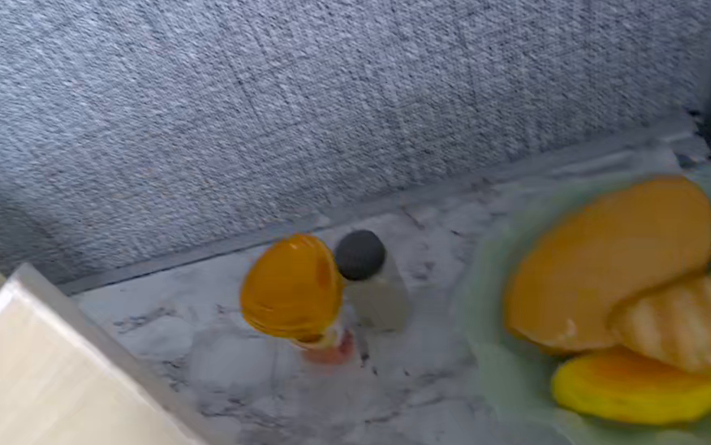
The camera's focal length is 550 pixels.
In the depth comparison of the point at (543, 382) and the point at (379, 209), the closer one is the point at (543, 382).
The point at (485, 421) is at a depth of 484 mm.
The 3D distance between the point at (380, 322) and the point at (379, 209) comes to 146 mm.
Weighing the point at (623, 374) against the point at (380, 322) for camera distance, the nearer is the point at (623, 374).
